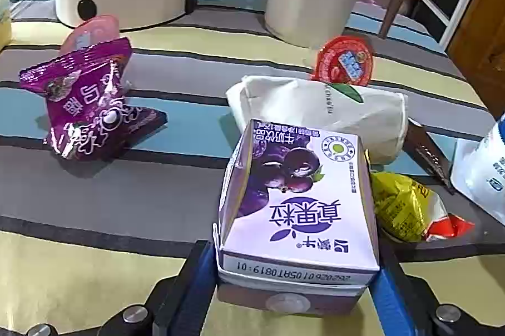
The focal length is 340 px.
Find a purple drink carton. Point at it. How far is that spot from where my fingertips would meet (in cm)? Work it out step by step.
Where the fingertips would meet: pixel (292, 246), depth ≈ 13.1 cm
Purple drink carton: pixel (295, 229), depth ≈ 10.9 cm
Forward = object depth - fingertip depth = 10.9 - 13.1 = -2.2 cm
Right of the fingertips ≈ 0.1 cm
Down from the fingertips ≈ -1.2 cm
Straight-line distance = √(forward² + right² + down²) = √((-2.2)² + 0.1² + (-1.2)²) = 2.5 cm
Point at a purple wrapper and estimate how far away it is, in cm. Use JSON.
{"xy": [91, 116], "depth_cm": 13.7}
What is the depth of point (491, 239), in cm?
18.3
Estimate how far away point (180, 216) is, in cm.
14.7
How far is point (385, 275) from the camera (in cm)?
9.8
